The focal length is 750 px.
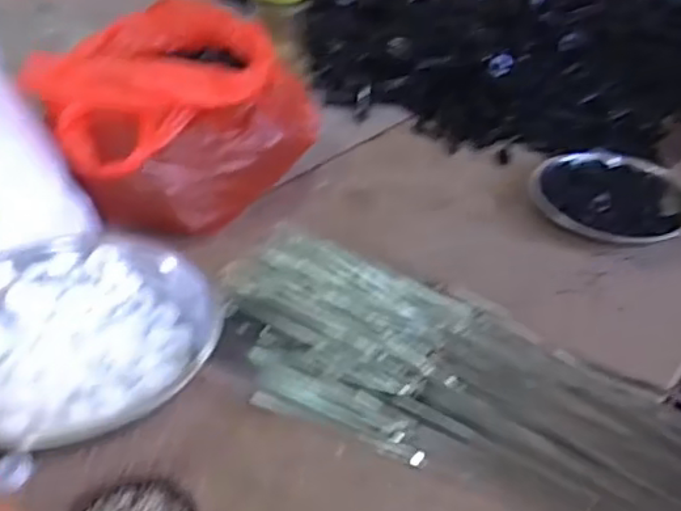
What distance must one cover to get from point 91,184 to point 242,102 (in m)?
0.165

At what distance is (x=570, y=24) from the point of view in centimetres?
114.5

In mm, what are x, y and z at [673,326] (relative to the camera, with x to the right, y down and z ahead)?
(325, 69, 705)

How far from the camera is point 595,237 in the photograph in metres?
0.783

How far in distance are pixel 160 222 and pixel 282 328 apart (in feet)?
0.623

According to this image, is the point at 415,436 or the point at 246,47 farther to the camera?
the point at 246,47

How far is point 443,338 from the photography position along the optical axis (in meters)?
0.611

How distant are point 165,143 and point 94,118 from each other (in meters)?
0.068

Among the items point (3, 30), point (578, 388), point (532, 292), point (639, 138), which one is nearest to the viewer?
point (578, 388)

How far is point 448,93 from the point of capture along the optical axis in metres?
1.070

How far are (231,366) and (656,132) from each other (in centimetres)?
65.8

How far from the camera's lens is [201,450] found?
21.79 inches

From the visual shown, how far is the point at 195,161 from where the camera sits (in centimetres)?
77.1

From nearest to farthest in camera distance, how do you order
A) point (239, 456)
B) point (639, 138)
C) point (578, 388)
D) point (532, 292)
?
point (239, 456), point (578, 388), point (532, 292), point (639, 138)

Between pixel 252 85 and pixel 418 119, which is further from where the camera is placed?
pixel 418 119

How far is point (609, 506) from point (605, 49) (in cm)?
82.1

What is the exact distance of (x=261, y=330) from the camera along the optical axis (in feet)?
2.125

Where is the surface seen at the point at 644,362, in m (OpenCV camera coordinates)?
(0.296, 0.103, 0.704)

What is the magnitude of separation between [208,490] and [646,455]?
32.3 centimetres

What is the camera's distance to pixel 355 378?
1.980 ft

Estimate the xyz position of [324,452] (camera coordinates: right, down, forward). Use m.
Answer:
(-0.012, 0.146, 0.556)

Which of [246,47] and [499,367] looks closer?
[499,367]

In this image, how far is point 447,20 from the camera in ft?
3.660
